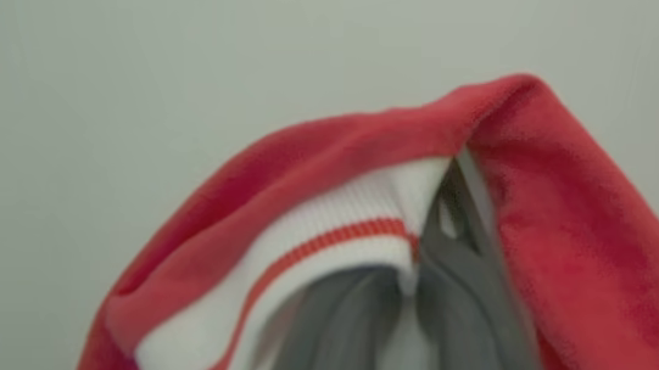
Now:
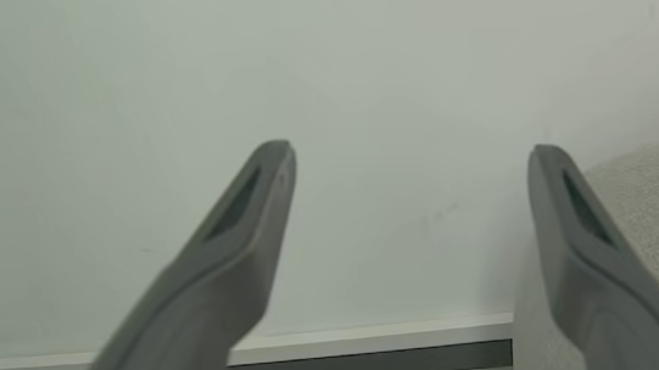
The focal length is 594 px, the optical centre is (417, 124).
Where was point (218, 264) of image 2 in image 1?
on the gripper
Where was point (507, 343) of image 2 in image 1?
out of view
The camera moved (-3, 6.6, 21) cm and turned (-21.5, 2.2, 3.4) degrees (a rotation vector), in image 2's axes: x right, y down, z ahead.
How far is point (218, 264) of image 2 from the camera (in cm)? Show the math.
Match in image 1: it moves with the camera, so can't triangulate
Estimated depth ≈ 8.0 cm
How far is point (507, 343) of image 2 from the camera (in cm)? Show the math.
Match in image 1: out of view, so can't triangulate
Estimated depth ≈ 64.3 cm
